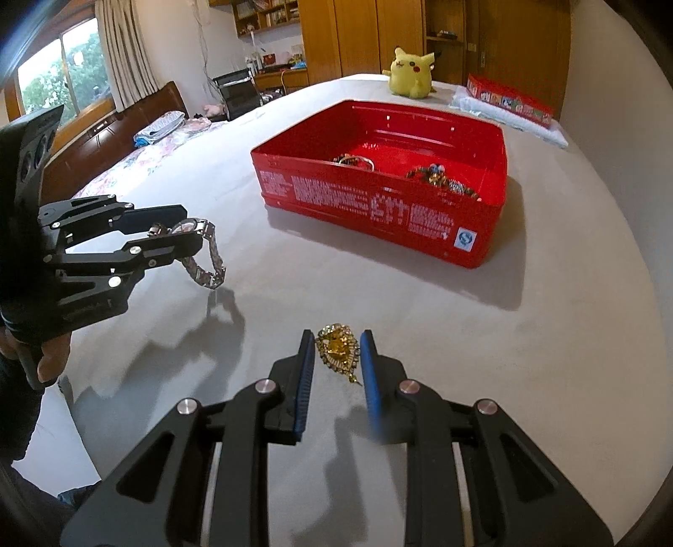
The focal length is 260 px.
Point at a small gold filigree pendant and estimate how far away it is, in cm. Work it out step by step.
Pixel: (339, 347)
Edge pixels: (337, 373), (338, 323)
Apparent size = √((338 - 337)² + (373 - 323)²) = 50 px
True size ≈ 2.5 cm
Depth = focal length · true size / apparent size = 260 · 2.5 / 50 = 13.0 cm
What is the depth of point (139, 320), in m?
0.196
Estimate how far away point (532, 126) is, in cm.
44.3
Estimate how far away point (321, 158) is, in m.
0.337
